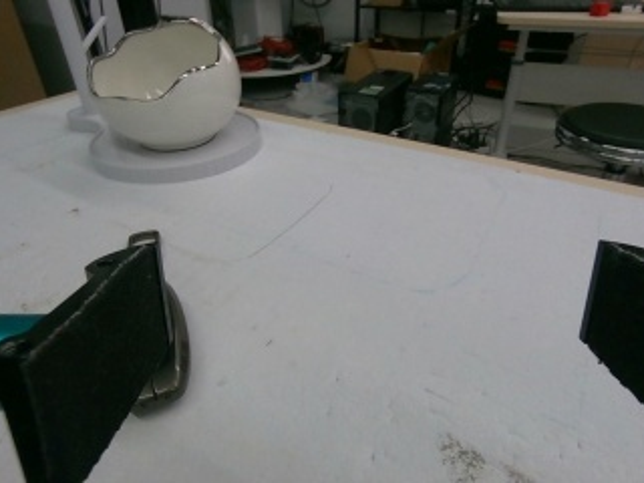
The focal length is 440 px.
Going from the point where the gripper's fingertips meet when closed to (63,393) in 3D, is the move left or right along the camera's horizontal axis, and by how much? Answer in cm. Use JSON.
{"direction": "left", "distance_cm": 4.6}

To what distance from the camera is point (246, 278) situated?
276 millimetres

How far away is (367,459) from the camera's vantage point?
17.8 cm

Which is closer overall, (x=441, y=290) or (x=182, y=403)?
(x=182, y=403)

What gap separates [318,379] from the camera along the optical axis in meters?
0.212

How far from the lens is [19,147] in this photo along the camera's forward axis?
0.469 meters

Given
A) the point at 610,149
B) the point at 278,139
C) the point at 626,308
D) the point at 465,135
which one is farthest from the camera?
the point at 465,135

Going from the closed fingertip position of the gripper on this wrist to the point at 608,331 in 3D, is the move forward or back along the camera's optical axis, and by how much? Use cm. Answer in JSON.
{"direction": "back", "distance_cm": 2.8}

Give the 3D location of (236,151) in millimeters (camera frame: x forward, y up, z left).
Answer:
(413, 84, 80)

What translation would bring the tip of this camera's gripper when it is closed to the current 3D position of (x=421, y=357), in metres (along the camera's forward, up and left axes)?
(0.108, -0.052, -0.040)

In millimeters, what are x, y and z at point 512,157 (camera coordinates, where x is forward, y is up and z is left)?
(1970, 379, -864)

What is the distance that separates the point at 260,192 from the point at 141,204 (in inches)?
3.80

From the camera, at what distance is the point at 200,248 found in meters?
0.303

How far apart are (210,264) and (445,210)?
0.180m

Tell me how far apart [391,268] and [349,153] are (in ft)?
0.605

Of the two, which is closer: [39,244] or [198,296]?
[198,296]

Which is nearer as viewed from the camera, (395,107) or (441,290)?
(441,290)

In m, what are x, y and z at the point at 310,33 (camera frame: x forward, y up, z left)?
(3.095, 1.479, 0.078)

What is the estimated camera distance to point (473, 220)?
323 mm

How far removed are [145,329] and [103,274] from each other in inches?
0.56

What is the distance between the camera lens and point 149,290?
0.085 m

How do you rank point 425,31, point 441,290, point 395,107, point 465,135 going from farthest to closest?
point 425,31
point 465,135
point 395,107
point 441,290

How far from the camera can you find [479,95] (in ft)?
8.738

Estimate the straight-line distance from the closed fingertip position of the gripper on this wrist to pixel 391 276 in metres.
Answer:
0.164

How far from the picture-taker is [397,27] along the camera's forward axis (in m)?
3.004

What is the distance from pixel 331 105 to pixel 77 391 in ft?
8.781

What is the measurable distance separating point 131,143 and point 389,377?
34.8 centimetres
